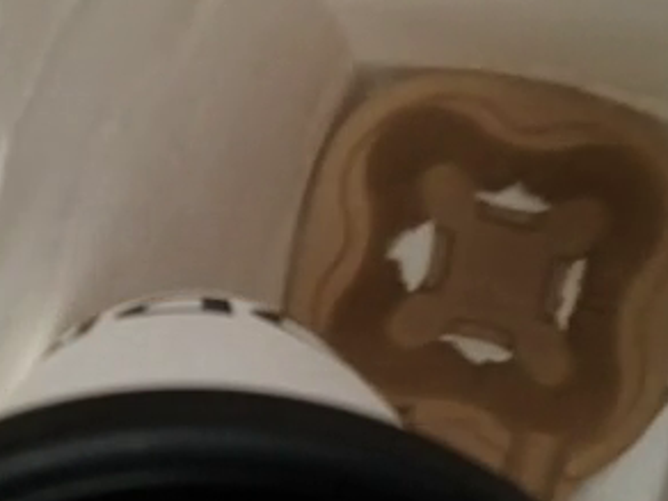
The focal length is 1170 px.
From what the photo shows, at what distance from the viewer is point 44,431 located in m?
0.085

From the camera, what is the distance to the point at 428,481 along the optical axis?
3.51 inches

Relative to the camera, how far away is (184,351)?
13.6 cm

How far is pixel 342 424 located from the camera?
0.293ft

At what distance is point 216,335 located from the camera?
0.146 m

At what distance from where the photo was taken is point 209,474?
86 millimetres

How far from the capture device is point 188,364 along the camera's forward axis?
0.430 feet

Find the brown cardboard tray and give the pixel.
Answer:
[497, 264]
